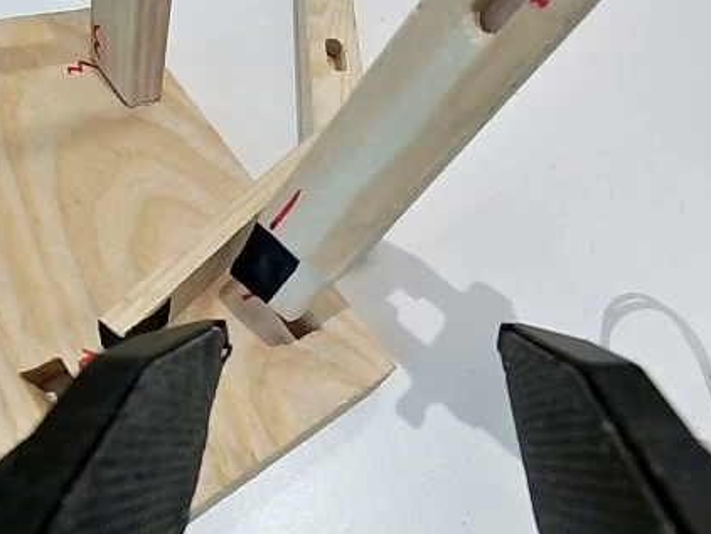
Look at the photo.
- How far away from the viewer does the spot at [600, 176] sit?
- 38.2cm
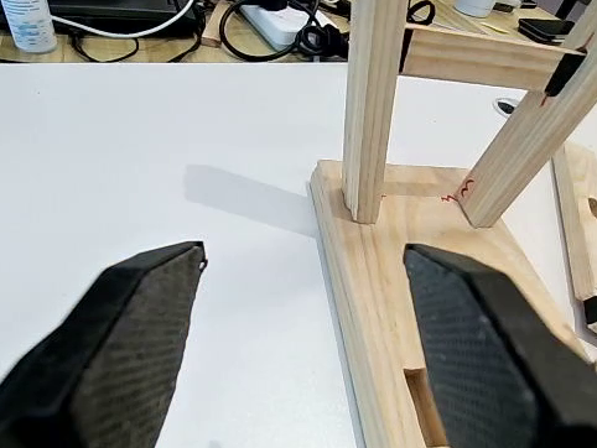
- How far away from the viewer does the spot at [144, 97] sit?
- 35.4cm
